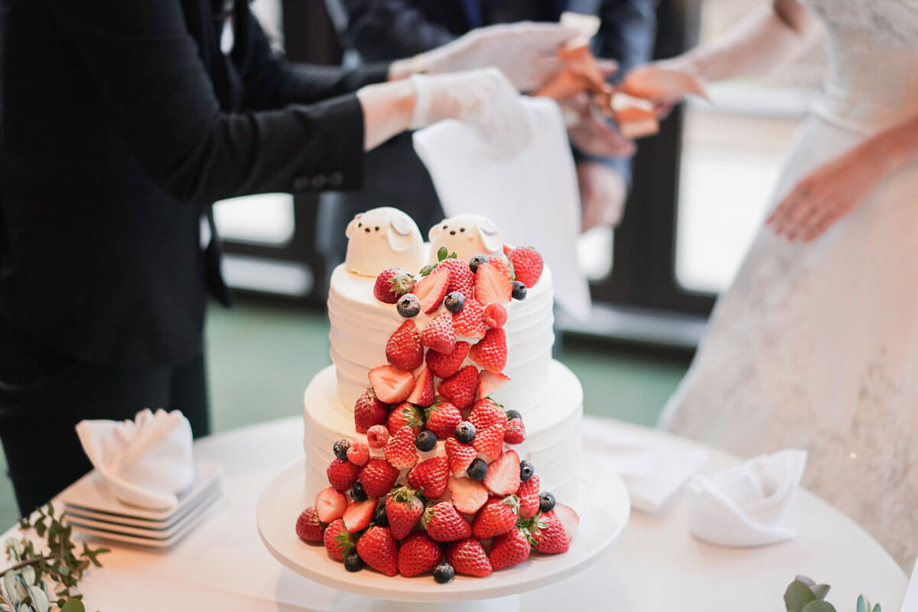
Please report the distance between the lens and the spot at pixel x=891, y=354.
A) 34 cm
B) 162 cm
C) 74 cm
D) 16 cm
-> B) 162 cm
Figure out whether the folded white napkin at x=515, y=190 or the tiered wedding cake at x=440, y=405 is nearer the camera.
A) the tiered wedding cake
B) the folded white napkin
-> A) the tiered wedding cake
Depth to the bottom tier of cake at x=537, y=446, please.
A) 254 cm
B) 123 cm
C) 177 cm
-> B) 123 cm
